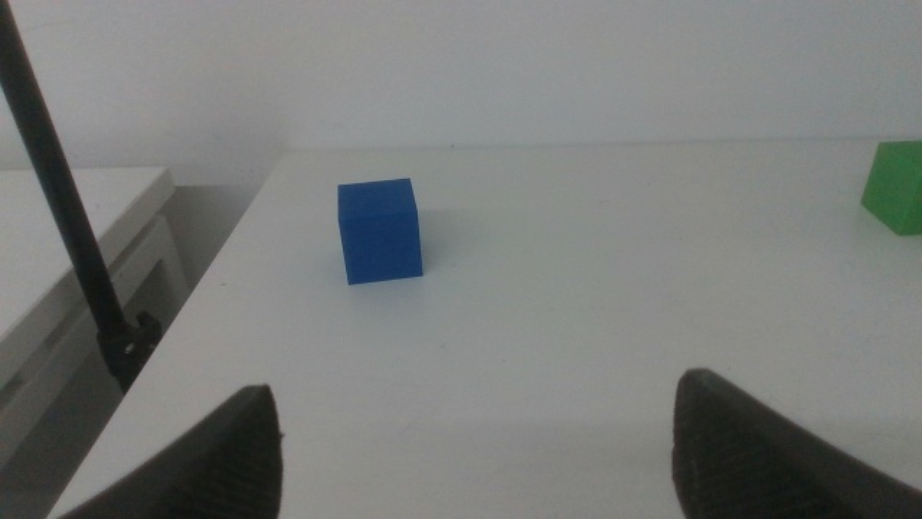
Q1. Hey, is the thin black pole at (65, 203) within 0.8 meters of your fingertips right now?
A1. yes

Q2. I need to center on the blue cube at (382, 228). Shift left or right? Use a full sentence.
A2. Relative to the gripper, the blue cube at (382, 228) is on the left.

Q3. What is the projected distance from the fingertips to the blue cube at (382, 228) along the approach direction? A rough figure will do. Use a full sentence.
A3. Looking down the gripper's axis, the fingertips are behind the blue cube at (382, 228) by 12 inches.

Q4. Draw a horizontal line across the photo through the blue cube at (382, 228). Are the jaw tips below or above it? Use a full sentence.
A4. The jaw tips appear below the blue cube at (382, 228) in the photo.

